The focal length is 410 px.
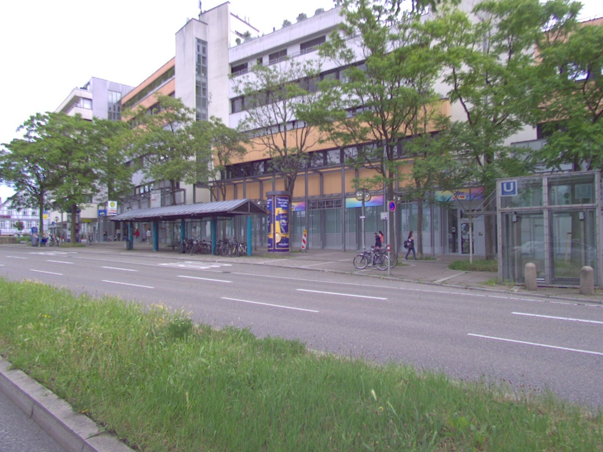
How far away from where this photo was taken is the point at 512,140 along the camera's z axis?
29.0 meters

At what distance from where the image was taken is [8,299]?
22.5 ft

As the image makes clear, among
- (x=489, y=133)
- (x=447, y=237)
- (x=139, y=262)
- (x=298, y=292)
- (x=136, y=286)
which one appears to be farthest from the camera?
(x=447, y=237)

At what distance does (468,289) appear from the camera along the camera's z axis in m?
13.4

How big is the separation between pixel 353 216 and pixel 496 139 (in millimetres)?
13518

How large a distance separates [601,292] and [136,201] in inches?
2118

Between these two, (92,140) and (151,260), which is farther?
(92,140)

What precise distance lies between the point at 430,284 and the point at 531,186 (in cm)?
546

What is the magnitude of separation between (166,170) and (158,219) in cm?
469

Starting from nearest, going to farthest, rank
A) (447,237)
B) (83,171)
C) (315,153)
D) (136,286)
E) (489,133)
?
(136,286) < (489,133) < (447,237) < (315,153) < (83,171)

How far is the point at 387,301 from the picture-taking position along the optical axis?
10700 millimetres

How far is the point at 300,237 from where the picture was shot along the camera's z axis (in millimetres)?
36260

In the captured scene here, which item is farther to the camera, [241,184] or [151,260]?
[241,184]

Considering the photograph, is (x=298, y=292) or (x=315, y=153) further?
(x=315, y=153)

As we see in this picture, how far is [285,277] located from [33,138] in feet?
127

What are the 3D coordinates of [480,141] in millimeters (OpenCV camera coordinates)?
(7967, -3658, 18422)

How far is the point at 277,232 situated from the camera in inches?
1040

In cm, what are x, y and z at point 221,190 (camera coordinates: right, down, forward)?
(-809, -348, 4199)

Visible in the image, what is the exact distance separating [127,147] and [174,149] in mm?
4424

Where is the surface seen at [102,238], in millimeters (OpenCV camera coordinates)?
(-29699, 1866, 61509)

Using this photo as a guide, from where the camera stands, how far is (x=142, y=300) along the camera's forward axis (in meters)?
9.76

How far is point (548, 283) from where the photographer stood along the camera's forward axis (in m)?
15.0

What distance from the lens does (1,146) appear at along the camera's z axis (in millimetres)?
40047
